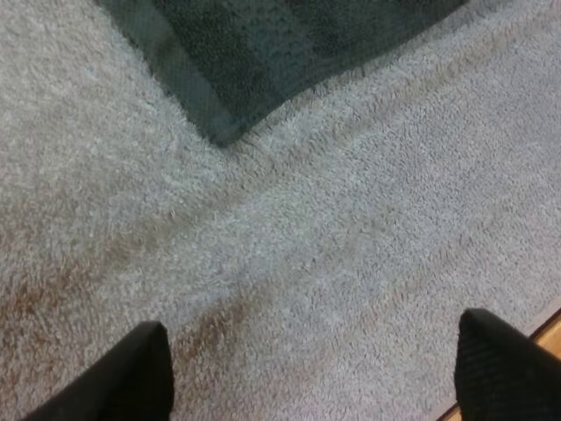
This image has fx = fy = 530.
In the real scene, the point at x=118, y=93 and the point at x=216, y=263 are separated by 0.082 metres, point to point.
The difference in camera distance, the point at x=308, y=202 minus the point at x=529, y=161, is -0.039 metres.
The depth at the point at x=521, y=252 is 0.281 metres.
